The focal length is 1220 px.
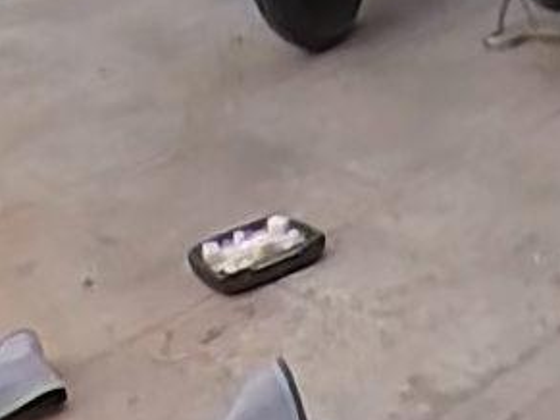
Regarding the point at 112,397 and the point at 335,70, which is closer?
the point at 112,397

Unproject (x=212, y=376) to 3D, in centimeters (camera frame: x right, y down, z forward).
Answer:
(-7.6, 18.9, 137.2)

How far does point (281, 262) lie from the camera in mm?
1555

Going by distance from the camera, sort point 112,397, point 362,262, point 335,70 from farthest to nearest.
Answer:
1. point 335,70
2. point 362,262
3. point 112,397

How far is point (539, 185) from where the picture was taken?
175.3 centimetres

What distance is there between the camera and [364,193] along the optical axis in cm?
174.0

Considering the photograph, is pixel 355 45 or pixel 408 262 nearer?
pixel 408 262

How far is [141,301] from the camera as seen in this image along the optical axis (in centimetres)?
153.2

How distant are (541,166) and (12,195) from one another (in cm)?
77.5

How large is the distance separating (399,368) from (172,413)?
0.26 m

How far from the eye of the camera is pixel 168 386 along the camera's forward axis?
132.6cm

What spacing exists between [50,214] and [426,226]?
1.686 ft

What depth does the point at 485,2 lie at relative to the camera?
2414 millimetres

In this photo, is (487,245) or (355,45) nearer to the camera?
(487,245)

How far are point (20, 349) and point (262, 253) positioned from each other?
398mm

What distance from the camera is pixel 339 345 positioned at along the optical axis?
4.582 ft

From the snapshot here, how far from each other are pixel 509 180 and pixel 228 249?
1.567ft

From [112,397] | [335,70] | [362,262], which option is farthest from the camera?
[335,70]

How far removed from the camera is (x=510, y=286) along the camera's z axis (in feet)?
4.87

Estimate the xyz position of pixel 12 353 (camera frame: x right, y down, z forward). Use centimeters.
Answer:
(-28.1, 15.0, 126.8)

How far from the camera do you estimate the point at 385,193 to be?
1.76 metres

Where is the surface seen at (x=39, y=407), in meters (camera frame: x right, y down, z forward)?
(-0.251, 0.206, 1.261)

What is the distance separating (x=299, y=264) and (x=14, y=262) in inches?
14.27
